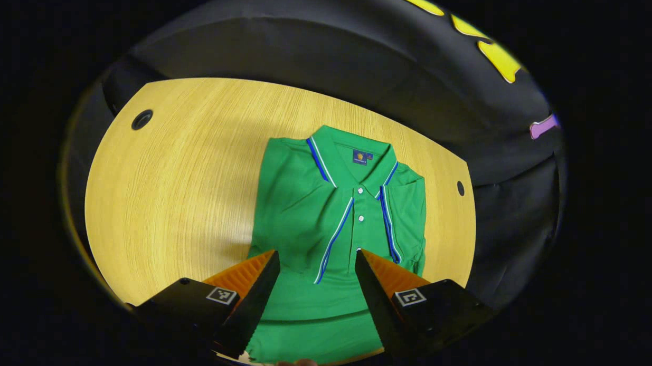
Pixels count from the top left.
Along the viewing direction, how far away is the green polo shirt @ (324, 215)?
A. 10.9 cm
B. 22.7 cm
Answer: B.
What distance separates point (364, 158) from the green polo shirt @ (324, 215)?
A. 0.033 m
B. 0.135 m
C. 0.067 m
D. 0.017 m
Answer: B.
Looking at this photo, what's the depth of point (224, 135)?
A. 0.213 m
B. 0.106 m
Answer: A.
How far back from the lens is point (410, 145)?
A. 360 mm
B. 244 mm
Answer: A.
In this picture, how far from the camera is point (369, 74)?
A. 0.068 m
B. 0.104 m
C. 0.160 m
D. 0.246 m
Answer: D.
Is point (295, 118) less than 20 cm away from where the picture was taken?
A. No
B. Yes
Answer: A.
